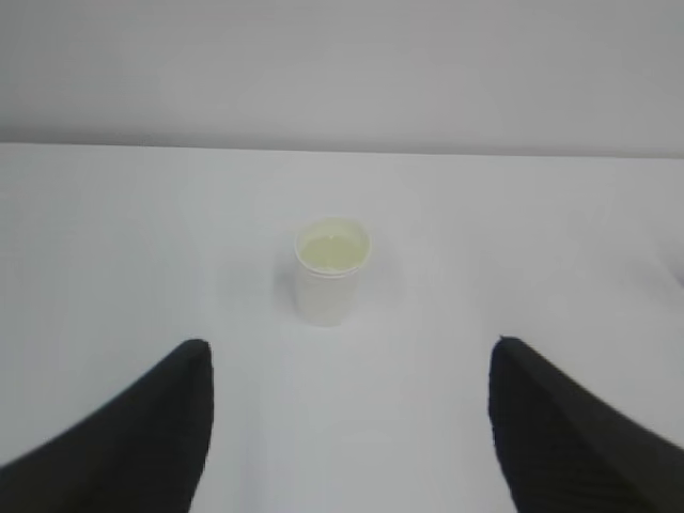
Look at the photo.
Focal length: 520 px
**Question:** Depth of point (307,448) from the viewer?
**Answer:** 407 millimetres

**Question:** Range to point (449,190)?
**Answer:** 672 millimetres

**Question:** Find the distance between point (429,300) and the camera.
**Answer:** 529 millimetres

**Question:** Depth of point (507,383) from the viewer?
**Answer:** 108 millimetres

